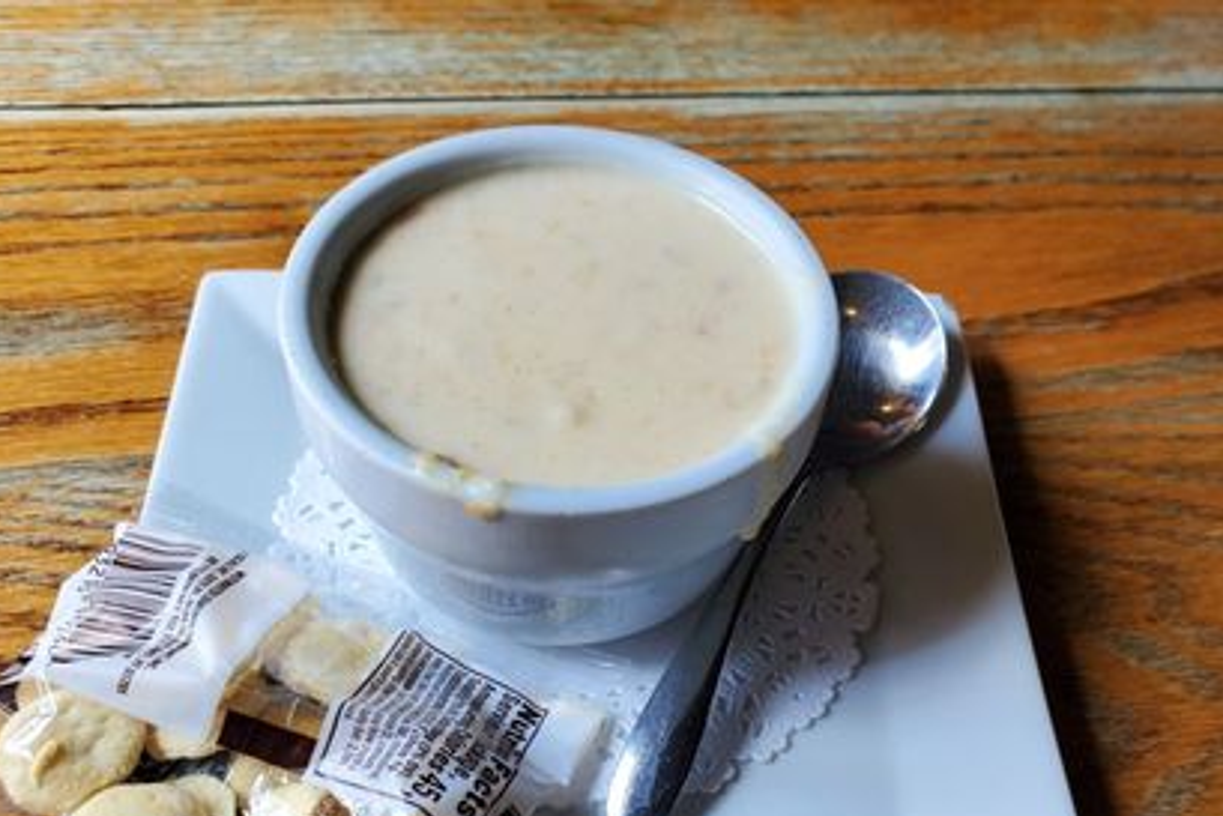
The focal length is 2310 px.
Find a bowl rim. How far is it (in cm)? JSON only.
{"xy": [560, 144], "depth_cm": 44.2}
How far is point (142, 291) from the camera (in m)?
0.506
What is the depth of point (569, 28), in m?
0.597
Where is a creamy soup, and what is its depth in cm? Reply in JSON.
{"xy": [563, 324], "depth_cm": 41.8}
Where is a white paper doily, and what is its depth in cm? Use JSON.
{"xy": [626, 671], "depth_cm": 44.1}
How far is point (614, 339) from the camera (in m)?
0.417
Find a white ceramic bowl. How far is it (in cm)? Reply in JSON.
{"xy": [542, 521], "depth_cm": 38.3}
